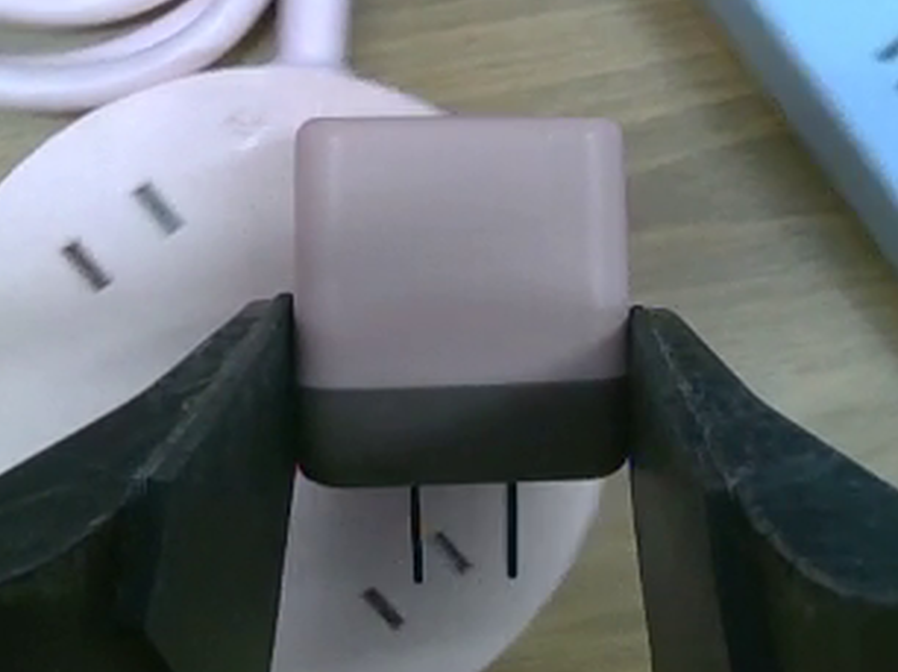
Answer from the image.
Width-wise, the pale adapter comes in at 4.0cm.
In this image, the depth of the pale adapter is roughly 13.6cm.
